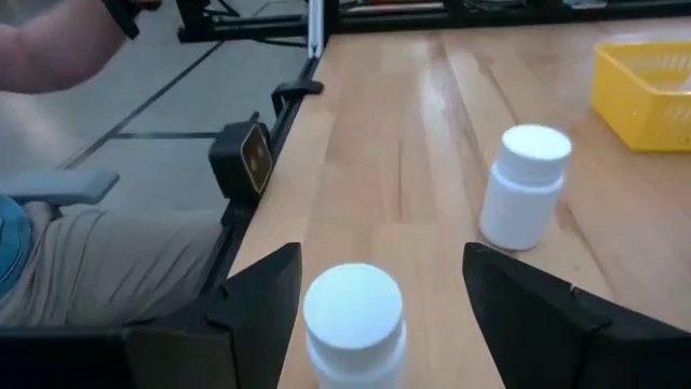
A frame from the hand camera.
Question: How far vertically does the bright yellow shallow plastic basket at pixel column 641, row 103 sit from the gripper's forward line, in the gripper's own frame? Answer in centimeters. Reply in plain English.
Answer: It's 2.9 centimetres up.

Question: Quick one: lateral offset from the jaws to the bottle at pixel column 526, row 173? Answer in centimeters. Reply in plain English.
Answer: 8.7 centimetres right, approximately.

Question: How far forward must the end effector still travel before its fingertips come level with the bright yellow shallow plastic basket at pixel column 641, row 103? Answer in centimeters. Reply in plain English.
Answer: 18.3 centimetres more.

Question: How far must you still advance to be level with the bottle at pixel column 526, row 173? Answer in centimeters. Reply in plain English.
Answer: About 8.8 centimetres along the axis.

